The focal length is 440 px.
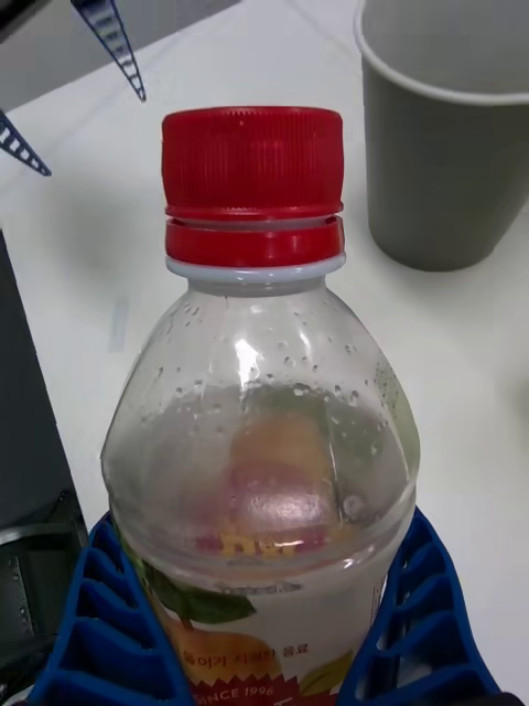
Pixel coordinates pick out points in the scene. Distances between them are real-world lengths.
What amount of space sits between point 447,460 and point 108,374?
36.2 cm

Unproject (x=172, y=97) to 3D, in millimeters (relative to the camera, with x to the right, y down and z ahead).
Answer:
(-140, -413, 685)

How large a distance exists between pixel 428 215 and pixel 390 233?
6.4 centimetres

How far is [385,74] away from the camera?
0.307 m

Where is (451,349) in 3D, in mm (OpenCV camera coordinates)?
(198, -8, 447)

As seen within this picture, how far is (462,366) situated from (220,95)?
0.550 meters

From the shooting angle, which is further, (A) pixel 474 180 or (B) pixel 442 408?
(B) pixel 442 408

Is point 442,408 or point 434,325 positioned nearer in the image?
point 442,408

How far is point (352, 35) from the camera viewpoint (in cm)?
68.5

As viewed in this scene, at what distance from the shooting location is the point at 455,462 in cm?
40.0

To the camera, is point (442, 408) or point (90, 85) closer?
point (442, 408)

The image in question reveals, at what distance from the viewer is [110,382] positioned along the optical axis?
1.574 ft

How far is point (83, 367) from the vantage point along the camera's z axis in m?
0.491

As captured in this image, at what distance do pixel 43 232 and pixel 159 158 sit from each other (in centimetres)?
19.5

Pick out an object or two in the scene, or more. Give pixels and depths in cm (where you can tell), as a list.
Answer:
- gray bin (447, 128): 31.0 cm
- bottle (260, 442)

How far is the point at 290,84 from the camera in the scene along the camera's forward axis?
660mm

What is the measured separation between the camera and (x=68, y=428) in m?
0.459

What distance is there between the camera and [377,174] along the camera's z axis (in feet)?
1.368
